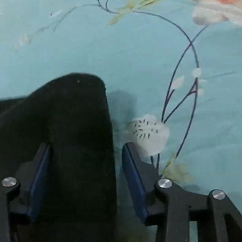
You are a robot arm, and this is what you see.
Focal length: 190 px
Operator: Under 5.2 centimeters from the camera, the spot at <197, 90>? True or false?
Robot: false
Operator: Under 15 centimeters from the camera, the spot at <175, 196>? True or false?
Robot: true
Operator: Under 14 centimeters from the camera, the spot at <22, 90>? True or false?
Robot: false
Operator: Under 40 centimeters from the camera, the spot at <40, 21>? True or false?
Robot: true
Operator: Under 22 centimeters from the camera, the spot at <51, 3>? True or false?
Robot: false
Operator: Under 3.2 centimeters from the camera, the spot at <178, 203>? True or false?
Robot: false
